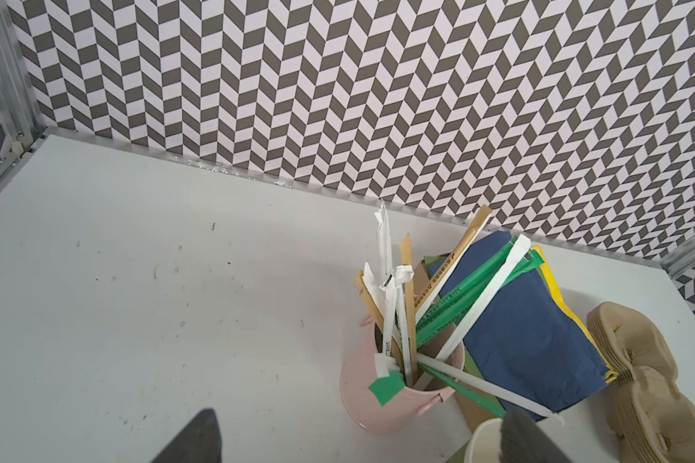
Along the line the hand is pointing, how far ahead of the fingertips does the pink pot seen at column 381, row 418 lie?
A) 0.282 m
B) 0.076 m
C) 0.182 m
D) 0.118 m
C

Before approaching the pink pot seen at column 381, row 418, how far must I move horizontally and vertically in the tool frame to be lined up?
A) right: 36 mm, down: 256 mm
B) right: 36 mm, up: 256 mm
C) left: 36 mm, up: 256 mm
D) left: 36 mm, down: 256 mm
A

